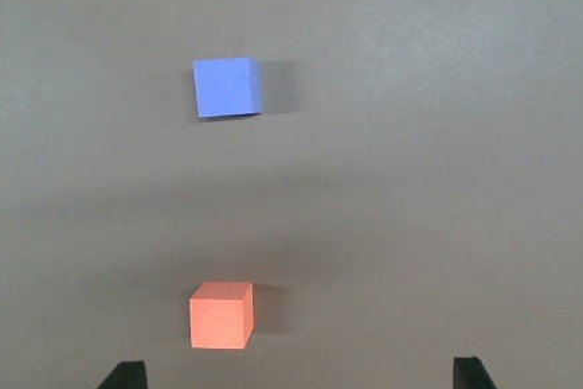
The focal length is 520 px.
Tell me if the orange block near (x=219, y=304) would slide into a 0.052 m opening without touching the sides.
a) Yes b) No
b)
